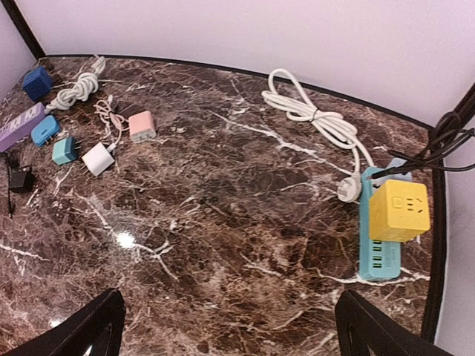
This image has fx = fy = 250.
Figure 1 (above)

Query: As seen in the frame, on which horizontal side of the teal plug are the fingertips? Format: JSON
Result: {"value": "right"}
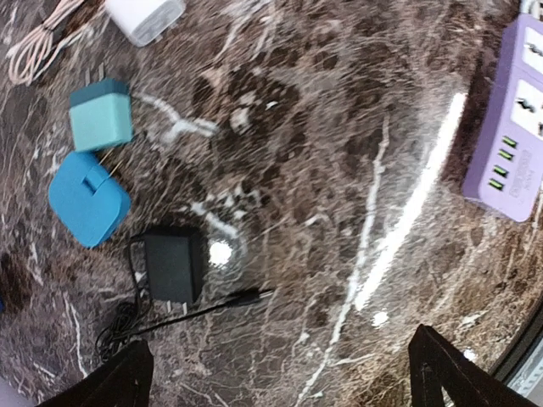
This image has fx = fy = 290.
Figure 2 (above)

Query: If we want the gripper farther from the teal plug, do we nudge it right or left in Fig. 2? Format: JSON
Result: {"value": "right"}
